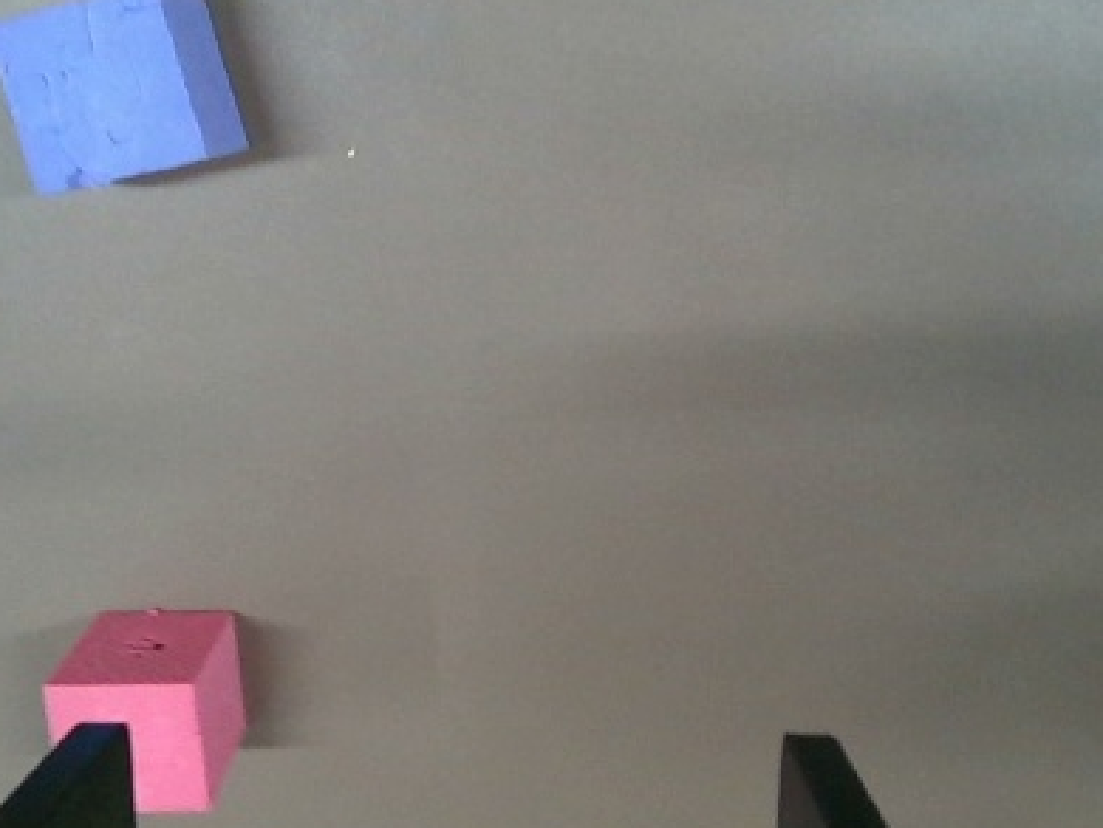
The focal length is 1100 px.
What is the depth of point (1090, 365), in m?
0.454
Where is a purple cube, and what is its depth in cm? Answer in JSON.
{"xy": [117, 91], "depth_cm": 36.7}
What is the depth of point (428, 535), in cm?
47.3
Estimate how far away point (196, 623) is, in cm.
47.3
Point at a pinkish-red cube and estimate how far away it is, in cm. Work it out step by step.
Pixel: (156, 671)
Edges: (46, 710), (244, 710)
Apparent span = 244 − 46 = 198 px
Physical span ≈ 8.3 cm
Depth = focal length × physical span / apparent span = 1100 × 8.3 / 198 = 46.1 cm
